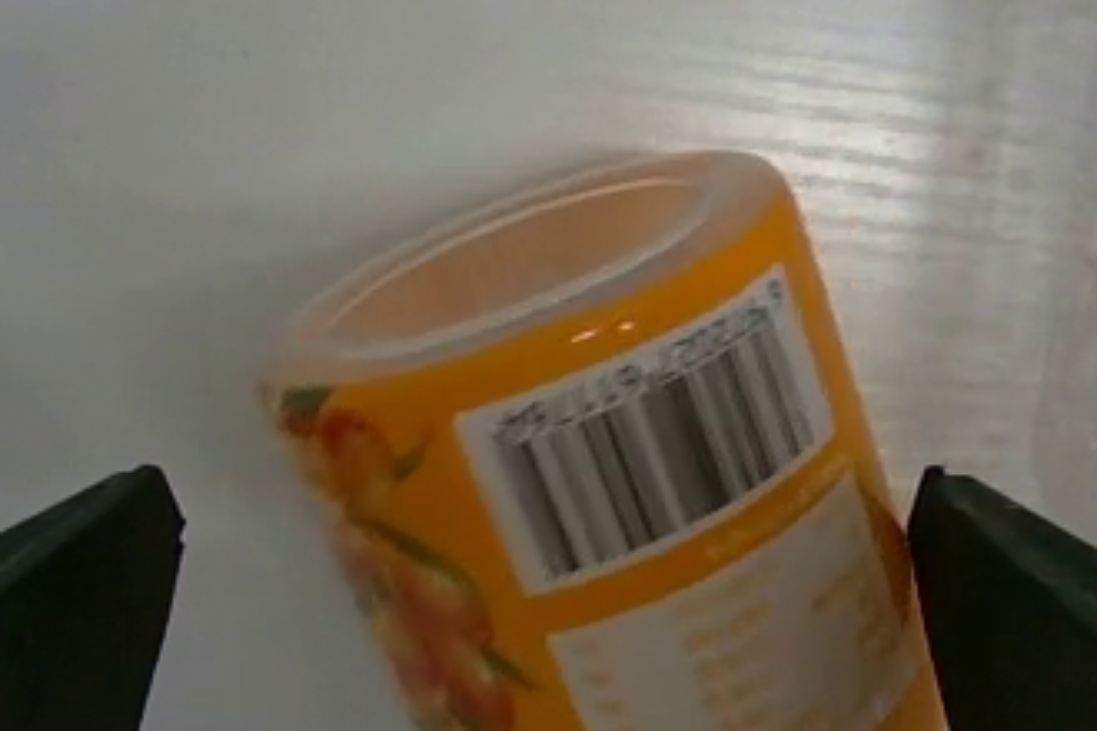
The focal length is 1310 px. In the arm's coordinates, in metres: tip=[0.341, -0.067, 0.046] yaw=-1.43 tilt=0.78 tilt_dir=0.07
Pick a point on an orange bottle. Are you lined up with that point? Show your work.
Orange bottle: pixel (573, 423)
Going straight down, the gripper lands at: (538, 505)
Error right in the image ≈ 0.003 m
Error up in the image ≈ 0.014 m
Image right, in the arm's axes = (cos(yaw), sin(yaw)) = (cos(-1.43), sin(-1.43)) = (0.140, -0.990)
Image up, in the arm's axes = (-sin(yaw), cos(yaw)) = (0.990, 0.140)
Move = error right × image right + error up × image up = 0.003 × (0.140, -0.990) + 0.014 × (0.990, 0.140) = (0.014, -0.001) m
New position = tip + move = (0.341, -0.067) + (0.014, -0.001) = (0.355, -0.068) m
Length of the move = √(0.014² + (-0.001)²) = 0.014 m
Lined up (within 0.02 m)? 0.014 < 0.02, so yes
